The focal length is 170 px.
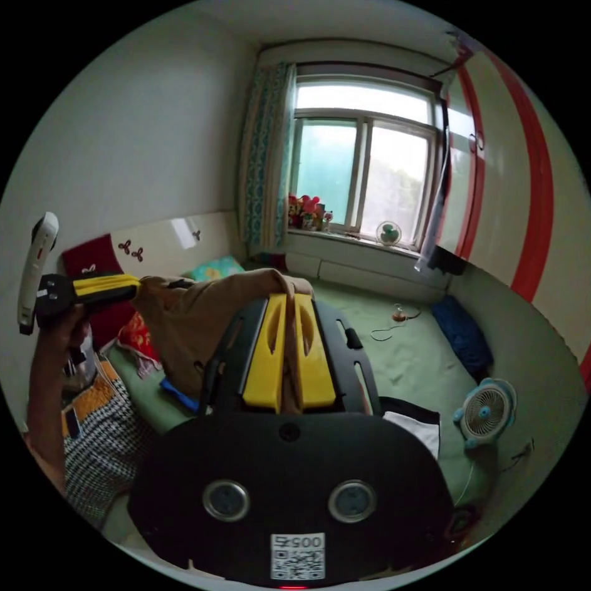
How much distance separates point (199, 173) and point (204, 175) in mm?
63

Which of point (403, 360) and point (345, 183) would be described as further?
point (345, 183)

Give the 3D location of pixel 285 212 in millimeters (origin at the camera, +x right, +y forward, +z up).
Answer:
(-107, 1738, 875)

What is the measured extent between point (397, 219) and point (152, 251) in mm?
2331

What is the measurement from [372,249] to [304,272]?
2.533 ft

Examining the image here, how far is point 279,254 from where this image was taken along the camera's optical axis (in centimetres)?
198.6

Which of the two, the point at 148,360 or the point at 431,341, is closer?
the point at 148,360

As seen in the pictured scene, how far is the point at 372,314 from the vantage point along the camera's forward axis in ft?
4.50

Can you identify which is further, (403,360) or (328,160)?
(328,160)

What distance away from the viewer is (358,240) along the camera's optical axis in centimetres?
164.4

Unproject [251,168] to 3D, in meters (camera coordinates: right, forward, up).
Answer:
(-0.472, 1.545, 1.349)

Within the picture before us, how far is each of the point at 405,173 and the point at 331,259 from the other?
4.357 ft

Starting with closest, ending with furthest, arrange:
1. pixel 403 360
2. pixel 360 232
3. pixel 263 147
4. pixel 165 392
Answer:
pixel 165 392, pixel 403 360, pixel 263 147, pixel 360 232

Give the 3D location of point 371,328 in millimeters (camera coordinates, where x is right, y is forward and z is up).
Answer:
(568, 1223, -241)

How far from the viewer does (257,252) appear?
2070 millimetres

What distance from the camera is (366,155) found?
1.43 m

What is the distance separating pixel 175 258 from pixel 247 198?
1018mm

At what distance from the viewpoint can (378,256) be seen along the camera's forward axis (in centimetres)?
163.8

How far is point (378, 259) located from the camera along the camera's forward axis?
1.65 meters

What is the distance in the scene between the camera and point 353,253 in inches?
67.35

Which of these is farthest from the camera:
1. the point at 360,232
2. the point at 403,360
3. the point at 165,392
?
the point at 360,232

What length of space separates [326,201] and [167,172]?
1.60 m

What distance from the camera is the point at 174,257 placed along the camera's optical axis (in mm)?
1162
